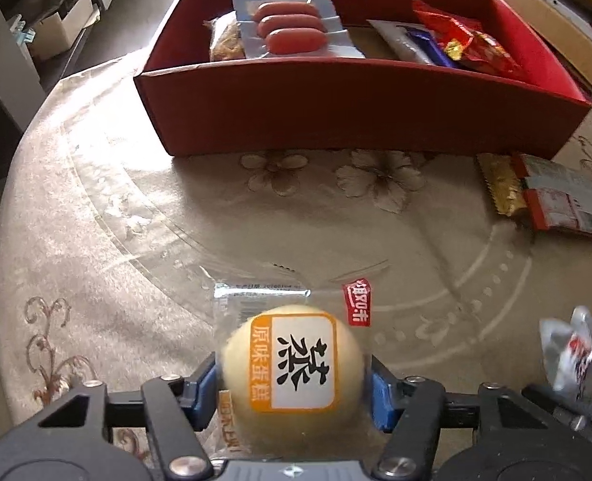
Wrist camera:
farther from lens, point (256, 427) or point (490, 179) = point (490, 179)
point (328, 133) z distance from camera (m) = 0.202
point (236, 38) z-depth (m) = 0.200
point (245, 74) depth (from camera) (m) = 0.162
point (503, 253) camera depth (m) = 0.184
depth reading for point (341, 230) (m) = 0.190
